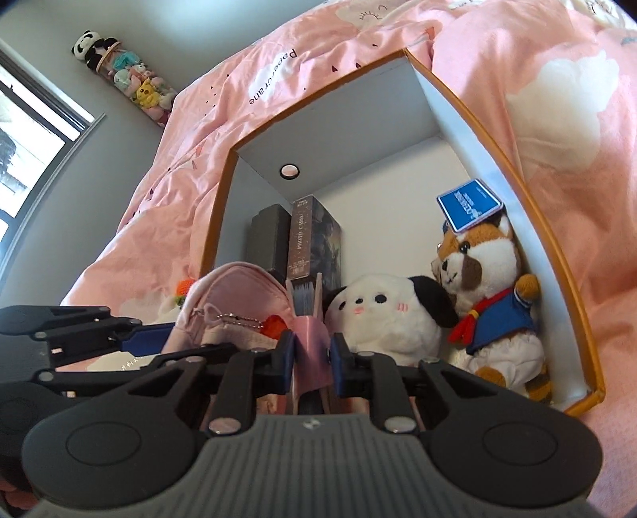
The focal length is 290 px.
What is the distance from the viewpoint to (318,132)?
29.9 cm

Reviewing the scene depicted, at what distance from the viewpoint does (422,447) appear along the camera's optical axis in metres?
0.050

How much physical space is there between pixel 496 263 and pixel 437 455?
5.54 inches

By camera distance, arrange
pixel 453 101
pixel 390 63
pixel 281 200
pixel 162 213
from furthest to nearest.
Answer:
pixel 162 213, pixel 281 200, pixel 390 63, pixel 453 101

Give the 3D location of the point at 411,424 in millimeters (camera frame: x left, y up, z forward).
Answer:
(-21, -33, 56)

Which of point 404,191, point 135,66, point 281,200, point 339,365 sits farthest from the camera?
point 135,66

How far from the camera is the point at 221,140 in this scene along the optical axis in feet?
1.774

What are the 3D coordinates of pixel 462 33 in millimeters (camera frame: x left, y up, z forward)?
(-179, 281, 240)

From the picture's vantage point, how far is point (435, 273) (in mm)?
199

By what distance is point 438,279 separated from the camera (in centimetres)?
19.4

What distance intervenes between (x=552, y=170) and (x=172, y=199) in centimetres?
56.6

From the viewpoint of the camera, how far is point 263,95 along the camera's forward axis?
607mm

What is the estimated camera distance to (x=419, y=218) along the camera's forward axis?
26.9cm

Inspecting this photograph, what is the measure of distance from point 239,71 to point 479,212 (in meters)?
0.735

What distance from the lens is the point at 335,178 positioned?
0.354 m

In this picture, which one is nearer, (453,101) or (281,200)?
(453,101)

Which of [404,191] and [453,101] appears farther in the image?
[404,191]

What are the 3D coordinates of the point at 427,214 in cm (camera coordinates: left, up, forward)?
(-10.8, 5.1, 26.6)

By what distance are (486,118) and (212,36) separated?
6.511 ft

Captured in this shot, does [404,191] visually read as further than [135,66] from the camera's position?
No

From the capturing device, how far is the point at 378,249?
0.281 metres

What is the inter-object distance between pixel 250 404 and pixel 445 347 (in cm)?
15.1

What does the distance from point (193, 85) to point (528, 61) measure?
1162mm
